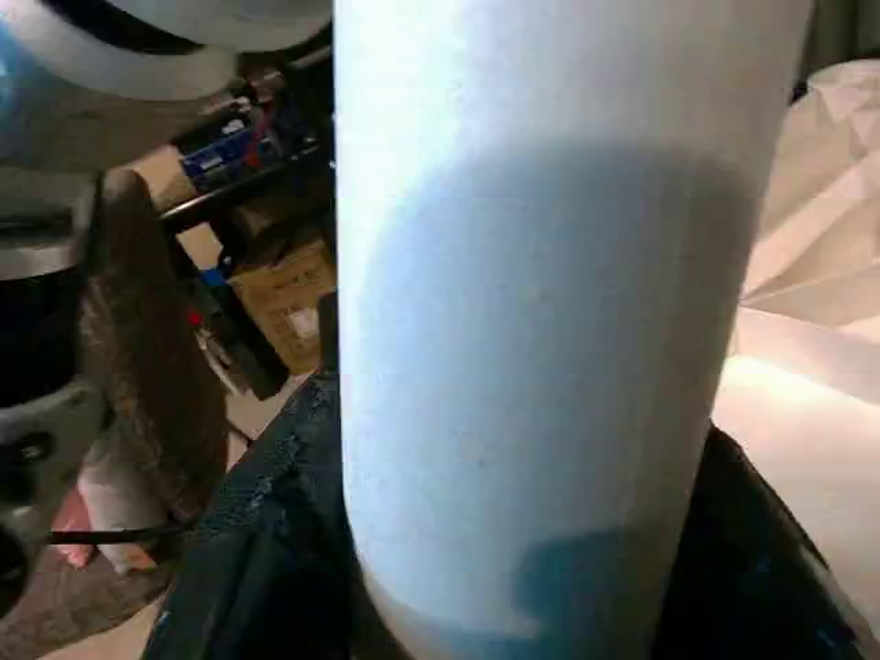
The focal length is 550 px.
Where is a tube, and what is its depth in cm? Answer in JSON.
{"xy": [554, 161], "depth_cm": 4.8}
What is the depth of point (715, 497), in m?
0.071
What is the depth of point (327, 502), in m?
0.071
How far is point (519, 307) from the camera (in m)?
0.053
